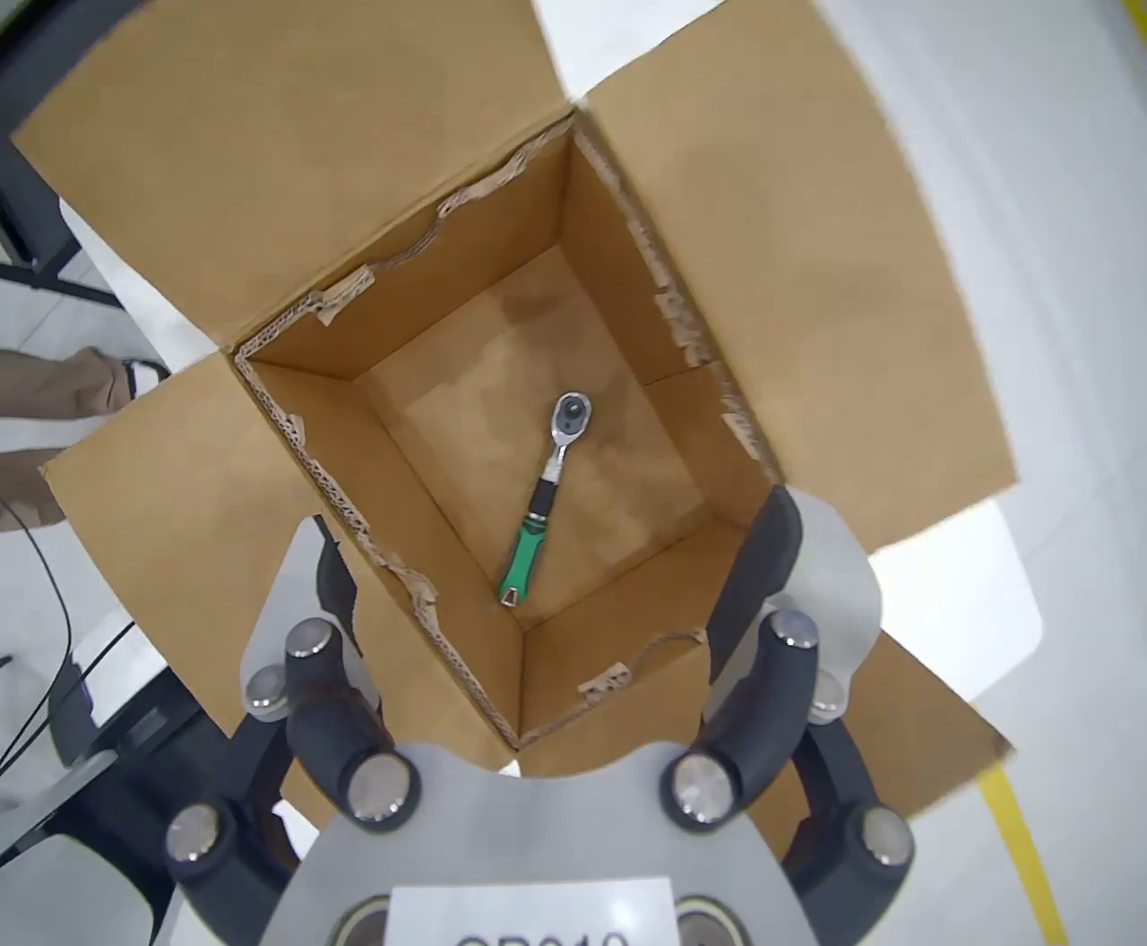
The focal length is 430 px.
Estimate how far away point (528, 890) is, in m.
0.048
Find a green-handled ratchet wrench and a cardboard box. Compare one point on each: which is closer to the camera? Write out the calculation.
Green-handled ratchet wrench: at (571, 412), depth ~ 38.7 cm
Cardboard box: at (408, 247), depth ~ 25.5 cm
Comparison: 25.5 < 38.7
Answer: cardboard box
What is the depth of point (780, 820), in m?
0.175
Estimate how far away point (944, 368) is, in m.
0.234
